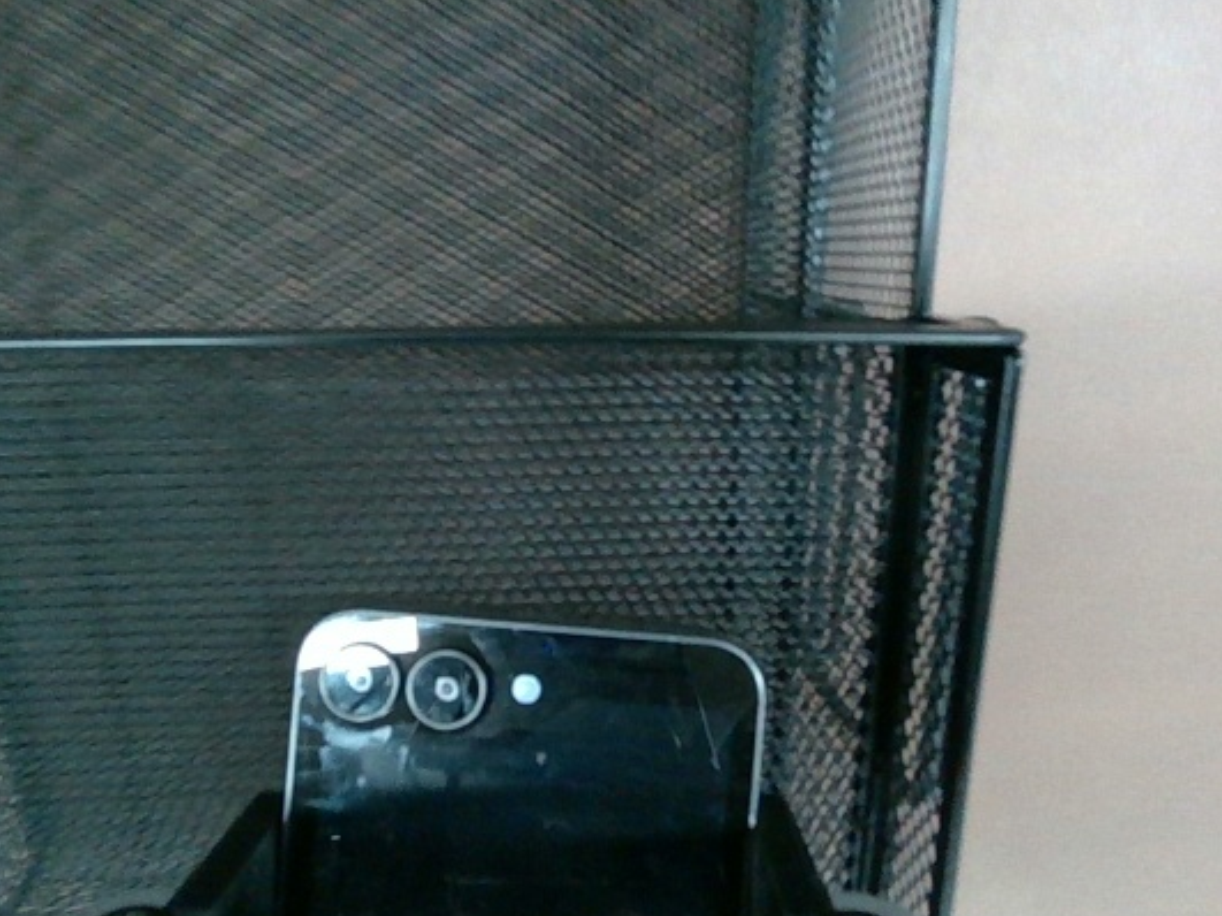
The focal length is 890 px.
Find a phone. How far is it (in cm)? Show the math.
Location: (521, 802)
Opposite edges: (285, 829), (745, 859)
Apparent size = sqrt((745 - 285)^2 + (859 - 829)^2) = 461 px
Physical size: about 7.0 cm
Distance = focal length * physical size / apparent size = 890 * 7.0 / 461 = 13.5 cm
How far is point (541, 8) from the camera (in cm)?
24.3
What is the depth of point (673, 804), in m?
0.14
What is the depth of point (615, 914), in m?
0.14
